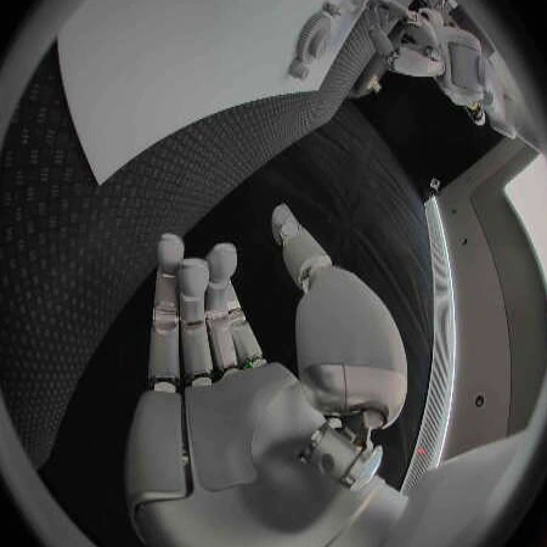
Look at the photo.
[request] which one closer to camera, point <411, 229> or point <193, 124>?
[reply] Point <193, 124>
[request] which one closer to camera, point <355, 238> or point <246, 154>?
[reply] Point <246, 154>
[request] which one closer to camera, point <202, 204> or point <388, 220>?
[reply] Point <202, 204>
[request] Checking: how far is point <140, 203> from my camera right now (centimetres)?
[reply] ~11.3 centimeters
